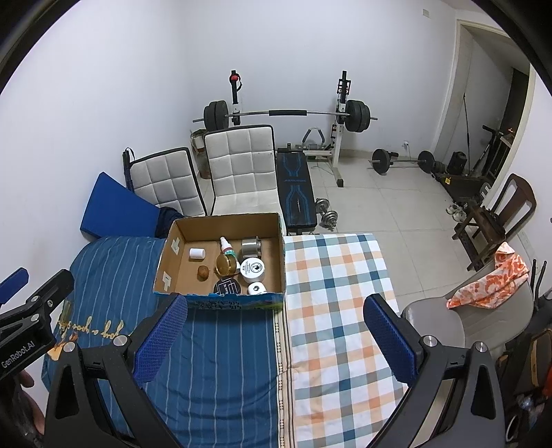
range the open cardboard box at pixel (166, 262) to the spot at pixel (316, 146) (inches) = 80.7
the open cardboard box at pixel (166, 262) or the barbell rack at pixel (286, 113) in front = open cardboard box
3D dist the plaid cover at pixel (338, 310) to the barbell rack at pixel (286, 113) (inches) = 64.6
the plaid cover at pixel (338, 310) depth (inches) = 20.4
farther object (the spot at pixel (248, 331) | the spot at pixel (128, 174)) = spot at pixel (128, 174)
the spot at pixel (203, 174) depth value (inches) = 82.5
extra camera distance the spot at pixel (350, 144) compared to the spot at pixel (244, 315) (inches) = 65.5
